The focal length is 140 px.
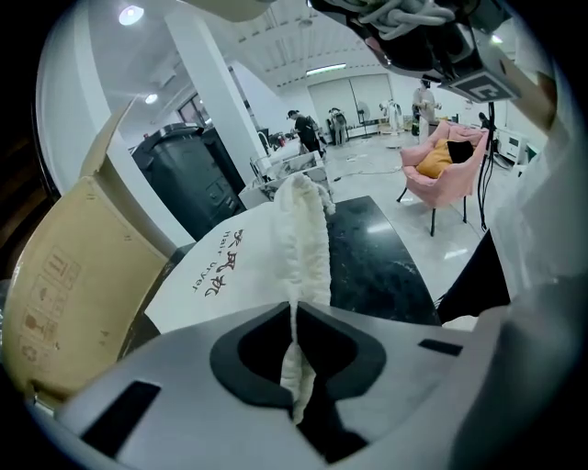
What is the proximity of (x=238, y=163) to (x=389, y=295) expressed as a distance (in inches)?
51.02

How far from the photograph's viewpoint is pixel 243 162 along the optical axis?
3.476 feet

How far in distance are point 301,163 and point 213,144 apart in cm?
85.0

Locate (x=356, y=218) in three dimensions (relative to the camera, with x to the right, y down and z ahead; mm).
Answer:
(86, -22, 179)

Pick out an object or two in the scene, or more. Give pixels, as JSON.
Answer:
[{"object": "bag", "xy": [230, 267]}]

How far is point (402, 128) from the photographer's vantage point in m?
3.220

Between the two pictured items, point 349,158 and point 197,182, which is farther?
point 349,158

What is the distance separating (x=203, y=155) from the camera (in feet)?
2.583

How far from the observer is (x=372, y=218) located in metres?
0.168

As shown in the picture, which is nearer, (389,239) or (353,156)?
(389,239)

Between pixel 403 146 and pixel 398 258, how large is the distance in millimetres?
4116

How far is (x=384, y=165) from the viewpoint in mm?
2041

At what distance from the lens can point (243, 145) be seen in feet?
3.168

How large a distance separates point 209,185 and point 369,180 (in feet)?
6.790

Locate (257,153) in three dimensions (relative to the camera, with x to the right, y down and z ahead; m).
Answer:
(-0.283, -0.658, 1.013)

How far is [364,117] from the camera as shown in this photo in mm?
3680

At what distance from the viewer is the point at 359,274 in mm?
122

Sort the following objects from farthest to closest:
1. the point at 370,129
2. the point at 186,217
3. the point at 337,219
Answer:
the point at 370,129 > the point at 186,217 > the point at 337,219
